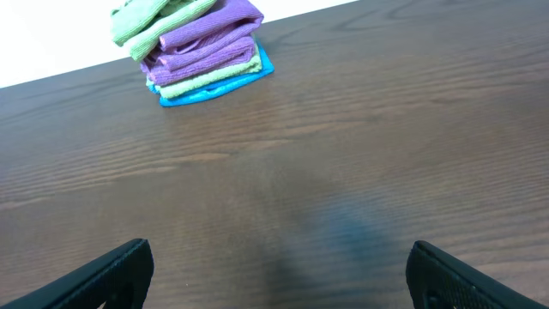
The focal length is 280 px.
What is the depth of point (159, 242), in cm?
25.7
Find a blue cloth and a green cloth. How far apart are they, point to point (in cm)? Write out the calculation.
Blue cloth: pixel (221, 87), depth ≈ 40.0 cm
Green cloth: pixel (172, 90), depth ≈ 37.9 cm
Gap in the image plane ≈ 6.3 cm
Depth gap = 40.0 − 37.9 = 2.1 cm
Total distance = √(gap in the image plane² + depth gap²) = √(6.3² + 2.1²) = 6.6 cm
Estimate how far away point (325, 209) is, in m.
0.249
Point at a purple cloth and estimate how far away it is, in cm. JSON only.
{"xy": [235, 54], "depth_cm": 37.2}
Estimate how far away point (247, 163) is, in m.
0.304
